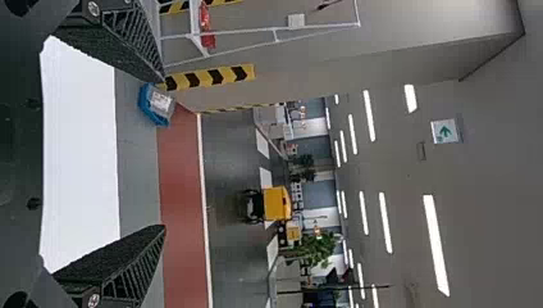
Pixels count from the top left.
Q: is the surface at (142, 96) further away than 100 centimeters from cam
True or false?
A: True.
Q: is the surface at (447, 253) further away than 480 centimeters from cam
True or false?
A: False.
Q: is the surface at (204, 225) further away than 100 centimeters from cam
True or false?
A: True.
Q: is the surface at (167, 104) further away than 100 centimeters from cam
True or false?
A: True.
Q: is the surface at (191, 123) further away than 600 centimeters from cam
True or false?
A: False.
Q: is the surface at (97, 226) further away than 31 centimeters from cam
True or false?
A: True.
